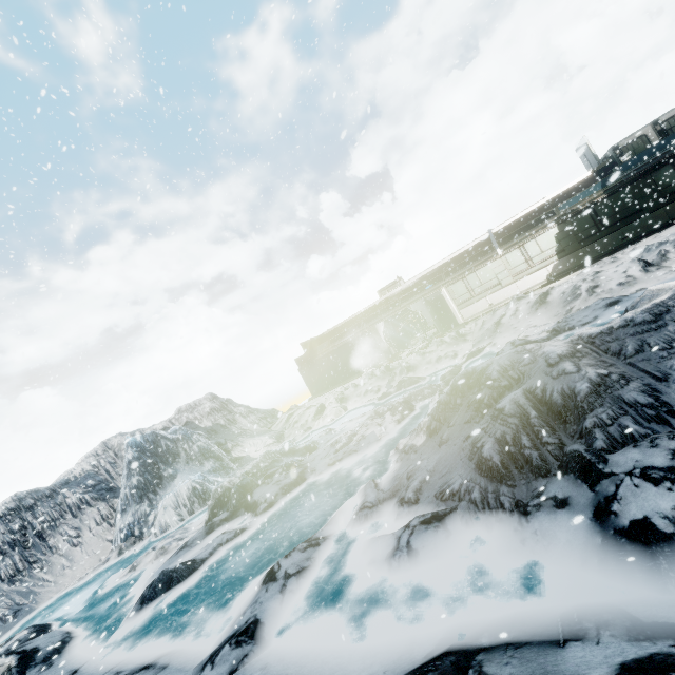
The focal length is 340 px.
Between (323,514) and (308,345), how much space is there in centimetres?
2321

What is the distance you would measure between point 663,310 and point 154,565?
15871 mm

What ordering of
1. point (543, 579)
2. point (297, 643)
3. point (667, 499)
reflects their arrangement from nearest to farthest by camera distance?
point (667, 499) < point (543, 579) < point (297, 643)

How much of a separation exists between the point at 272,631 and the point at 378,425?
8.02 meters

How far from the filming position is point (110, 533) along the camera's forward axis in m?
18.4

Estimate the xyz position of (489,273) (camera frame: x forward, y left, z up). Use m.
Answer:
(20.92, -9.45, 3.96)

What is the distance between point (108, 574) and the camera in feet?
47.7

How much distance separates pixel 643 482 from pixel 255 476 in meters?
12.4

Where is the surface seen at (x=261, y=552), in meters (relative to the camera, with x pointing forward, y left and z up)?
(9.14, 2.07, -5.81)

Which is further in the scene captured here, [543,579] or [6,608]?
[6,608]

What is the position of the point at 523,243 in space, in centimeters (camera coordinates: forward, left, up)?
(1973, -1088, 552)

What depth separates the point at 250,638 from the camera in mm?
5473

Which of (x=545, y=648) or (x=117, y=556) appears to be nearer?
(x=545, y=648)

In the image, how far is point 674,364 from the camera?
5211 millimetres

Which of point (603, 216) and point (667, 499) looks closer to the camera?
point (667, 499)

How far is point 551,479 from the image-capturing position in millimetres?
5086

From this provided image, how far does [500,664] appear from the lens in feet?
9.77

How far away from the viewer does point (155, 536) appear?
15414 millimetres

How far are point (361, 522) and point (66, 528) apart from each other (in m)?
19.8

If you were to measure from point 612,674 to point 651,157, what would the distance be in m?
22.2

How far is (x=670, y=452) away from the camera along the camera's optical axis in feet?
13.8

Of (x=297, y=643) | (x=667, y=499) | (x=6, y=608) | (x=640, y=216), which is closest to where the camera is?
(x=667, y=499)

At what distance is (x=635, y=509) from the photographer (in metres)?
3.95
